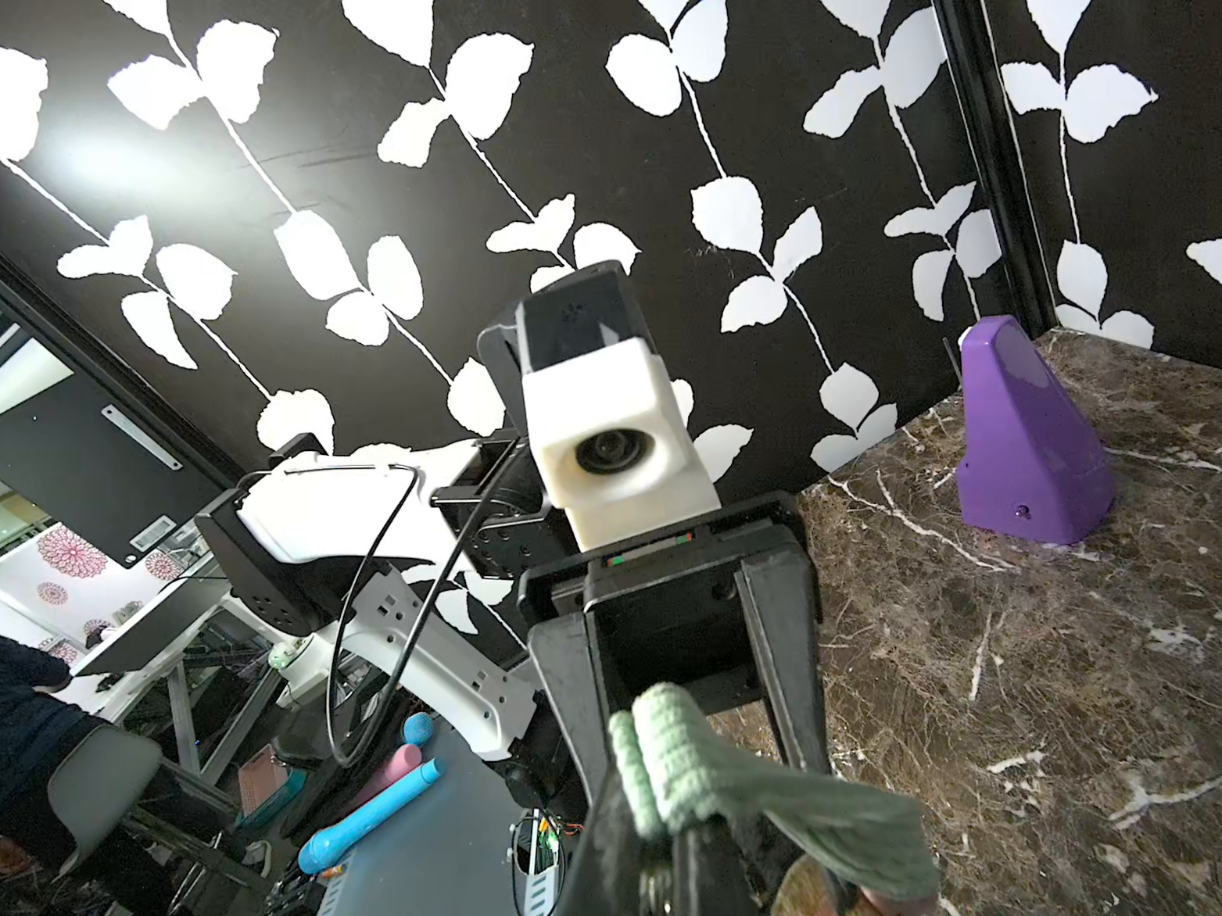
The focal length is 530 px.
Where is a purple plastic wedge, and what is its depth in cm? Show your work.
Pixel: (1034, 477)
Endpoints: (1032, 539), (1040, 356)
Span in pixels = √((1040 − 1032)² + (539 − 356)²) = 183 px
Actual span ≈ 16.1 cm
Distance from the camera = focal length × actual span ÷ span in pixels = 530 × 16.1 ÷ 183 = 46.6 cm
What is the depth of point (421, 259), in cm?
63.8
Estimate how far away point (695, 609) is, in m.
0.159
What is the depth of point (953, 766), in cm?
41.0
